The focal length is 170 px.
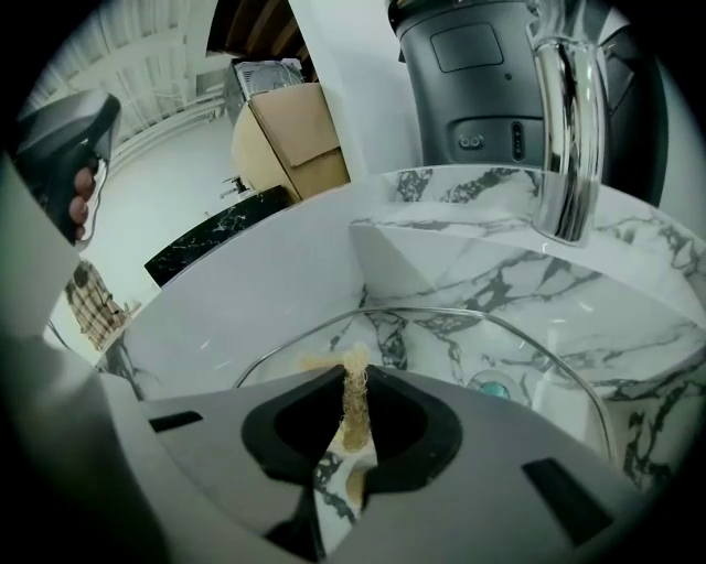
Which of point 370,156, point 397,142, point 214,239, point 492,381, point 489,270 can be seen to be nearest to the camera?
point 489,270

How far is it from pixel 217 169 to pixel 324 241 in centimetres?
277.4

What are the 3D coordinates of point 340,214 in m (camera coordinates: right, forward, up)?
(-0.016, 0.172, 0.076)

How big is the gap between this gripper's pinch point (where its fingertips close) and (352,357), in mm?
7

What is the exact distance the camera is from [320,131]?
0.419m

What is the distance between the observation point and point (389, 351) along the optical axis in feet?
0.611

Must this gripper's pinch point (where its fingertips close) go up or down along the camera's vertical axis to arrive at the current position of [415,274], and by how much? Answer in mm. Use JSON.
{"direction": "up", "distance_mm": 62}

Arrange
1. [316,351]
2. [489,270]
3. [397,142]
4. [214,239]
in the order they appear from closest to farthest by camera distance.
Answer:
[489,270], [316,351], [214,239], [397,142]

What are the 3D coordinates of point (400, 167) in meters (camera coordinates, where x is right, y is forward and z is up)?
(0.186, 0.580, 0.469)

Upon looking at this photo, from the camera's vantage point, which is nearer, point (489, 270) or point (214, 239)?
point (489, 270)

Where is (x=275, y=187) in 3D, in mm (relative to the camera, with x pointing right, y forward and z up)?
(-268, 487, 326)

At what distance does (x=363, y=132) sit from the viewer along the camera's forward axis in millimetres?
419

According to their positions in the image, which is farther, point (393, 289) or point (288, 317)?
point (393, 289)

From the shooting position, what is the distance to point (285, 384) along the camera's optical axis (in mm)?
74

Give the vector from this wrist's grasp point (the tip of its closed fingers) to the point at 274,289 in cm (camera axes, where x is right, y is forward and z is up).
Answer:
(-6.8, 4.0, 4.8)

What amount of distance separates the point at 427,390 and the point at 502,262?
9.6cm

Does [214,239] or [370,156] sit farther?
[370,156]

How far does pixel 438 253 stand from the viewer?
0.127 meters

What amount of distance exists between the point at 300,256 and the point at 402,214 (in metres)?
0.113

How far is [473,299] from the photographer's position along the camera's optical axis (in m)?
0.124

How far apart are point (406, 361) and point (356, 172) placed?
576 mm

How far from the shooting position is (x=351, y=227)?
0.599 ft

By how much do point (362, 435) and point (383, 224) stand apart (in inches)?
7.06

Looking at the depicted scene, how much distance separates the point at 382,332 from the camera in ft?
0.694

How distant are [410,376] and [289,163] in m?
0.575

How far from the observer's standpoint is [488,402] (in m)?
0.051

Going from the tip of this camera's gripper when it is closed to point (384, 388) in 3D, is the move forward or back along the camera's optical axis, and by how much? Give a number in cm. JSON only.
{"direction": "back", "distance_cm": 2.6}
